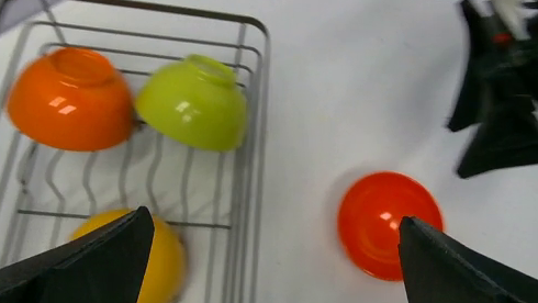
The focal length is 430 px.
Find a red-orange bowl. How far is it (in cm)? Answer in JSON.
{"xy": [382, 198], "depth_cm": 46.5}
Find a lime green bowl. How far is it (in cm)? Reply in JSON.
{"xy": [191, 101], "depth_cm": 38.1}
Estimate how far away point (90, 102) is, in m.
0.374
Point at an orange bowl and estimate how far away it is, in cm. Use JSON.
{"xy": [69, 101], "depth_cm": 36.6}
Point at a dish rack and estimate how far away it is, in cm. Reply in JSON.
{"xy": [19, 194], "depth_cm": 43.8}
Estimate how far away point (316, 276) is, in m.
0.459
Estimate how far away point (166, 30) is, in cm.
53.4
